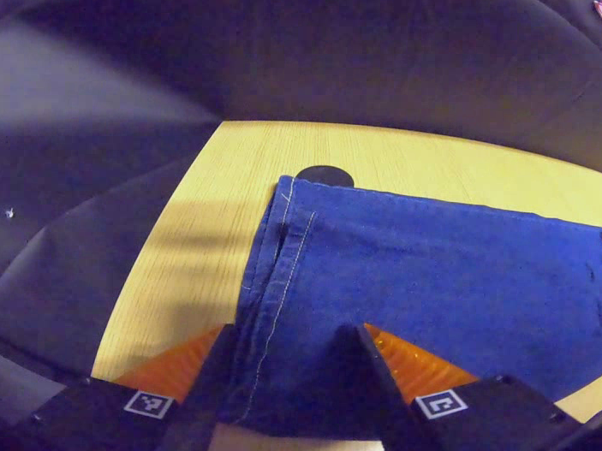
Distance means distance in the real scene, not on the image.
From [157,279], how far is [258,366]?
0.11 m

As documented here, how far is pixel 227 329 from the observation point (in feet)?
0.46

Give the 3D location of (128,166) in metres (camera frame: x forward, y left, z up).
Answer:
(0.294, 0.222, 0.084)

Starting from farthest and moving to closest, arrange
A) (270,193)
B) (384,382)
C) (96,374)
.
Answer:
(270,193), (96,374), (384,382)

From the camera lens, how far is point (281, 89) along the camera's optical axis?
10.86 inches

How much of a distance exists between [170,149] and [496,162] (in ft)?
1.44

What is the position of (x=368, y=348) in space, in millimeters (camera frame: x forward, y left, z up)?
(118, -33, -68)

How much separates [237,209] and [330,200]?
80 millimetres

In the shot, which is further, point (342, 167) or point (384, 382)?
point (342, 167)

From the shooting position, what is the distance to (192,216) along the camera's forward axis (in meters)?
0.23

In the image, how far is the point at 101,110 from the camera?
0.732 feet

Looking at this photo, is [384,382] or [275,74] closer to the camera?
[384,382]

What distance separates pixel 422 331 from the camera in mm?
149

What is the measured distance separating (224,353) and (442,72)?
0.34 m

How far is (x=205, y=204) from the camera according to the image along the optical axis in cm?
23.9

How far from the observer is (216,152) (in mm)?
297

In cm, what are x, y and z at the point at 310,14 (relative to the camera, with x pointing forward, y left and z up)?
(17.7, -1.0, 21.6)

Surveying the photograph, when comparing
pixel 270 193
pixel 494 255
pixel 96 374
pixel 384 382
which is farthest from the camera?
pixel 270 193

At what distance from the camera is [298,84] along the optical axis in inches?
10.52

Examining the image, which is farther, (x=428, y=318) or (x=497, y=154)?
(x=497, y=154)

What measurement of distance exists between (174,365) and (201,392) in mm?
22

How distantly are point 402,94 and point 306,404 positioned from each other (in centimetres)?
33.7

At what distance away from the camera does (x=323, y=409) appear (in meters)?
0.12
